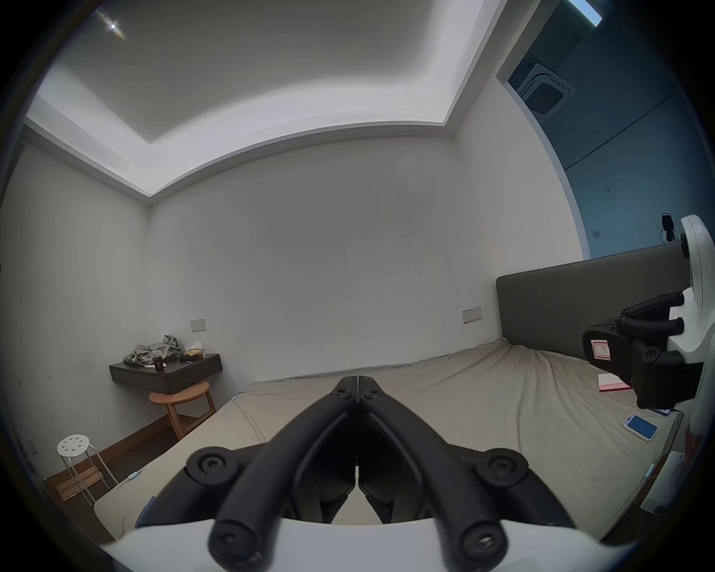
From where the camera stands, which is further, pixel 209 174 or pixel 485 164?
pixel 209 174

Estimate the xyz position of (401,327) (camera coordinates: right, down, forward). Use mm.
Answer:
(305, 283, 1461)

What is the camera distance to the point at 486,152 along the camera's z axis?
122.1cm

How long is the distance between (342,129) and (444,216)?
109.9 centimetres

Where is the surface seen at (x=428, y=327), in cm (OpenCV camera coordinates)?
(51.2, 29.3, 146.4)

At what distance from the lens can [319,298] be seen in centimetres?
146.2

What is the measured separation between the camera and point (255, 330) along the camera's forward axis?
1.438 meters

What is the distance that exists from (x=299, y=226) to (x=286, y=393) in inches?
45.66

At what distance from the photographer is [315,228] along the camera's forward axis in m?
1.494

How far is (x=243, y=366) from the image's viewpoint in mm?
1418

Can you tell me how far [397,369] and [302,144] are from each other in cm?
193.2

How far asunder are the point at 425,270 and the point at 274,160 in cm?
155.2

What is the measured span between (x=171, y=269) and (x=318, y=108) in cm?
196.8

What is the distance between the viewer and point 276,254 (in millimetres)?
1476

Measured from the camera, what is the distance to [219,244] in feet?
4.832

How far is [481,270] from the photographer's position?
1.499m

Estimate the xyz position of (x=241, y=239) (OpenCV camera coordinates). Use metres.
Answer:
(-0.913, -0.373, 1.479)

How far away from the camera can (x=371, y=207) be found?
1513 millimetres

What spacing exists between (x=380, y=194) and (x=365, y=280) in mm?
680
